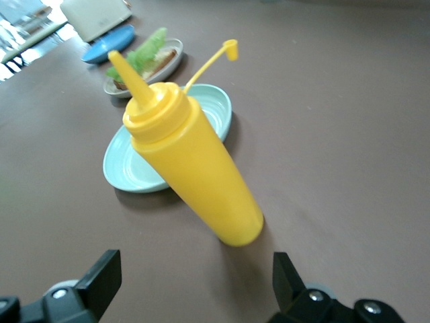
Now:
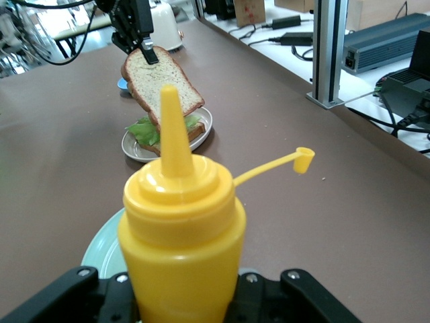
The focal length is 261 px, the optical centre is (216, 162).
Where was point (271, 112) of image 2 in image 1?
[234, 23]
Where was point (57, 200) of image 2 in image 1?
[62, 155]
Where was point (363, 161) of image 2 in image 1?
[326, 19]
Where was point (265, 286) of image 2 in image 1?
on the gripper
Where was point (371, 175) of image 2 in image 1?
[335, 24]
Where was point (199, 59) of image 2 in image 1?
[152, 17]
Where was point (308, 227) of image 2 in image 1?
[293, 74]
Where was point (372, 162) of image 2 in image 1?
[333, 16]
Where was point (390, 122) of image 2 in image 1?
out of view
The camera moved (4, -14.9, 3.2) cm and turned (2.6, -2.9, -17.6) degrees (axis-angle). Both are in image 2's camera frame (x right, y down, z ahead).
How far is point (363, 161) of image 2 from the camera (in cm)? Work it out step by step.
In image 1: (326, 19)
Lens distortion: small
Without the rotation = (326, 19) rotated by (-2.6, 2.9, 17.6) degrees = (376, 72)
Shift in y = 72 - 161 = -89 px
Pixels from centre = 72 - 162 = -90 px
Depth = (focal length · move down - pixels from centre · move ahead) / shift = (261 · (-14.9) - (-90) · 3.2) / (-89) = (-3888.9 - (-288)) / (-89) = -3600.9 / (-89) = 40.5 cm
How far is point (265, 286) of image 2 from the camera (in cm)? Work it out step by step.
In image 1: it moves with the camera, so can't triangulate
Depth ≈ 10.9 cm
